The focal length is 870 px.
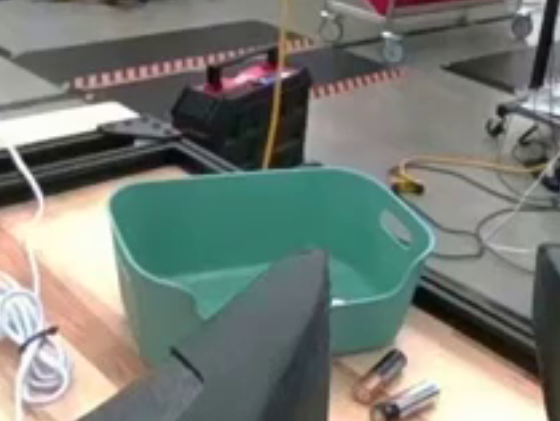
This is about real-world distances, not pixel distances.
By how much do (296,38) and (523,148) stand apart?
1617 millimetres

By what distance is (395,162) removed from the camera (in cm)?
319.9

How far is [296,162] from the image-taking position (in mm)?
2898

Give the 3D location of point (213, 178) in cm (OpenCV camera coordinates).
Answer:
(-4.8, -2.5, 64.7)

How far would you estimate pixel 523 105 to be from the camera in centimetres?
346.5

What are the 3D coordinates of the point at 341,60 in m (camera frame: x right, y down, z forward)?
(0.314, -0.757, 4.305)

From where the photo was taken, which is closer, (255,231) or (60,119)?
(255,231)

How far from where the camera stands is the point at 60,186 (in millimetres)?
782

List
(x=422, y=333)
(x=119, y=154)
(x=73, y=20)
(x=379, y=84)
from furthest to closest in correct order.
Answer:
1. (x=73, y=20)
2. (x=379, y=84)
3. (x=119, y=154)
4. (x=422, y=333)

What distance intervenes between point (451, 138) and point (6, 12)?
95.36 inches

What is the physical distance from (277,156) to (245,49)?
1.61m

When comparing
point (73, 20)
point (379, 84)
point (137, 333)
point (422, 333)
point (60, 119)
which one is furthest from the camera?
point (73, 20)

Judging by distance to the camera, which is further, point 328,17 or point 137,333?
point 328,17

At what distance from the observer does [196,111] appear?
2.42m

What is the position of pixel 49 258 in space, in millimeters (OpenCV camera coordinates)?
(-174, 35, 681)

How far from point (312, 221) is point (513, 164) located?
2.73 meters

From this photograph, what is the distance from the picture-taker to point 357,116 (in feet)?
11.87

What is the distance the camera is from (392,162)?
3.20 m

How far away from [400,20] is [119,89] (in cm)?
173.6

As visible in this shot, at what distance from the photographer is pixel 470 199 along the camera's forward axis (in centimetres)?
295.4

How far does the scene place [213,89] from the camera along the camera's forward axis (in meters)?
2.45

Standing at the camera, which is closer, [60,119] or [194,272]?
[194,272]

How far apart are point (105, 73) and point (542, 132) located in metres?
1.84
